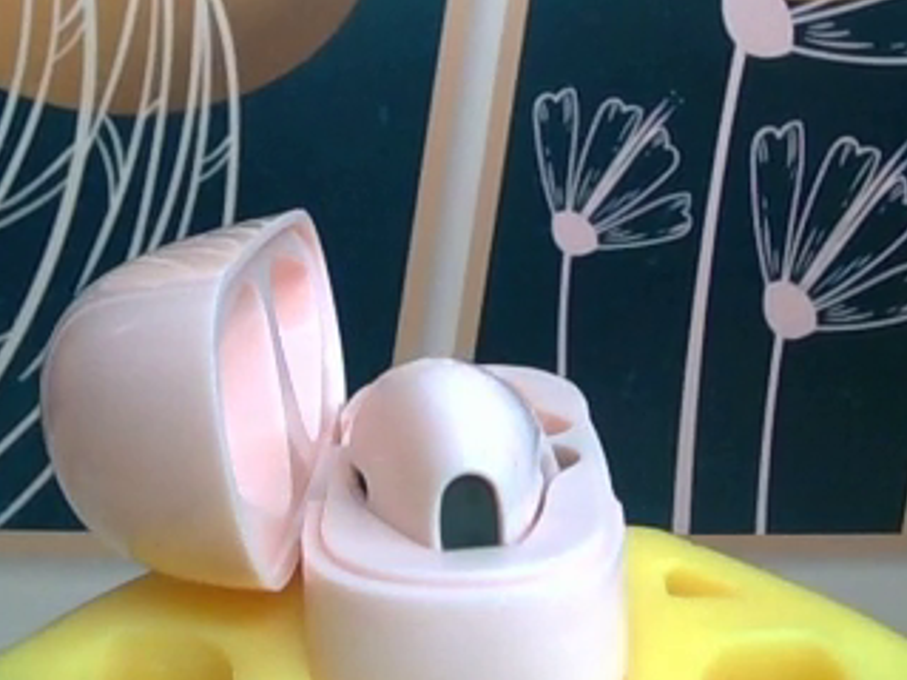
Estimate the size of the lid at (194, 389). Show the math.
Actual size ≈ 2.4 cm
Opposite edges: (163, 249), (239, 588)
Apparent size = √((239 - 163)² + (588 - 249)²) = 347 px
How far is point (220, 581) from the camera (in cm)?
7.1
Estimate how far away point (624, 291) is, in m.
0.611
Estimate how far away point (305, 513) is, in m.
0.072
